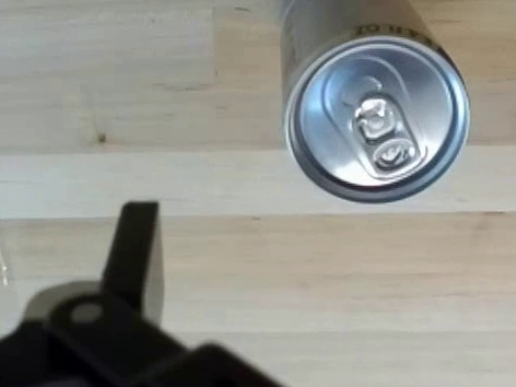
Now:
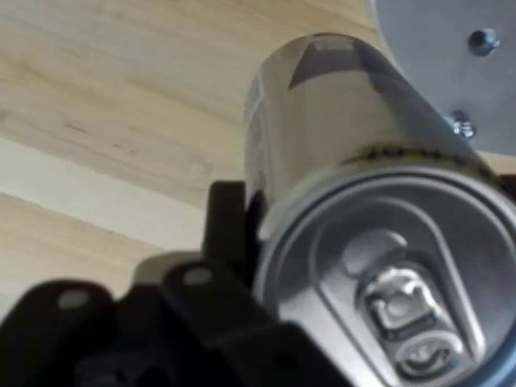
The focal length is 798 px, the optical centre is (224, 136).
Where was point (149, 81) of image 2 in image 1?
out of view
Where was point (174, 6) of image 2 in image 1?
out of view
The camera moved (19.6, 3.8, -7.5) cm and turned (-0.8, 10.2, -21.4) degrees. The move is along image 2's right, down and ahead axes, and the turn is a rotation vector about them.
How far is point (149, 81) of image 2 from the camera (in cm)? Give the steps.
Same point in image 1: out of view, so can't triangulate
Depth by eye: about 44.6 cm
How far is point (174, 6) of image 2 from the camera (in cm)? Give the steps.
Same point in image 1: out of view, so can't triangulate
Depth by eye: about 43.0 cm
